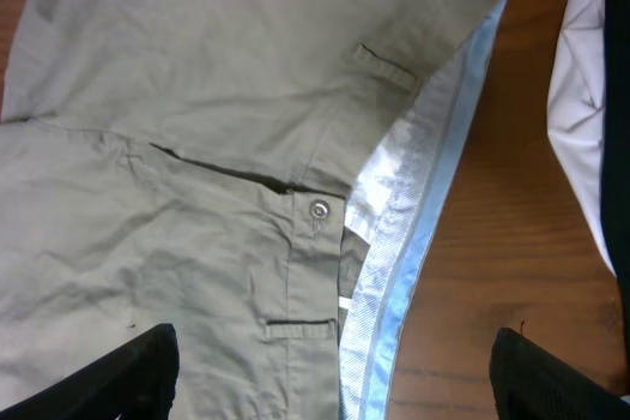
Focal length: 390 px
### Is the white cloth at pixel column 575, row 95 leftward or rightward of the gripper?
right

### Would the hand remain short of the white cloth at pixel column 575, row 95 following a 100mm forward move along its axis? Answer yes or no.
yes

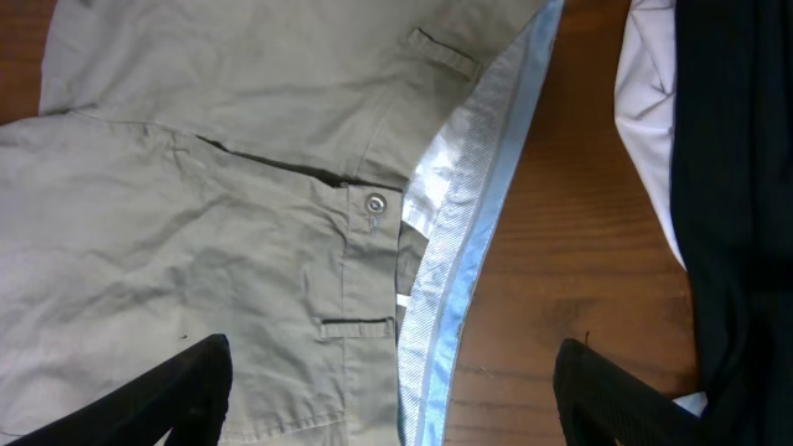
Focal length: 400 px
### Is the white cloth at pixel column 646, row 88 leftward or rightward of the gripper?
right

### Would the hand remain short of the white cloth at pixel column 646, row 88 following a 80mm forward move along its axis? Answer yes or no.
yes

